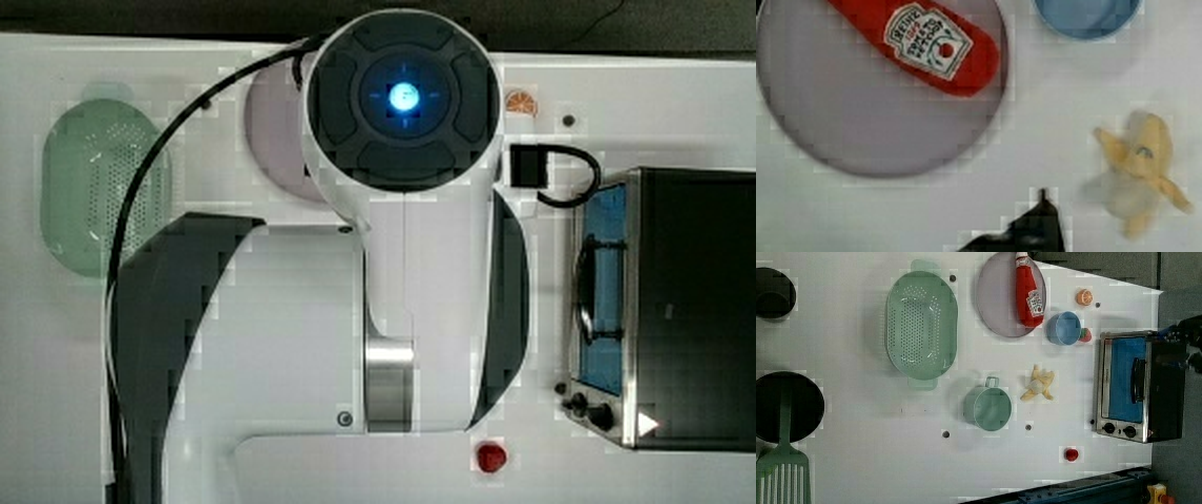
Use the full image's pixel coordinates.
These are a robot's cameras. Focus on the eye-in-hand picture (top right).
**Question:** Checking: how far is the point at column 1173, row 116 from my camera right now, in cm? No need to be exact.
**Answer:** 55 cm.

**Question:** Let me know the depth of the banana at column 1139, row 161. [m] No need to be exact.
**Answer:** 0.55 m.

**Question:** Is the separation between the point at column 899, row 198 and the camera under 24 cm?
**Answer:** Nope.

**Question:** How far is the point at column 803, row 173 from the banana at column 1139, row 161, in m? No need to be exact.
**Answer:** 0.34 m.

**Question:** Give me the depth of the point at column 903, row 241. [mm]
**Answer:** 574 mm.

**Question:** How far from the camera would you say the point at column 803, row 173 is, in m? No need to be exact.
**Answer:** 0.58 m.

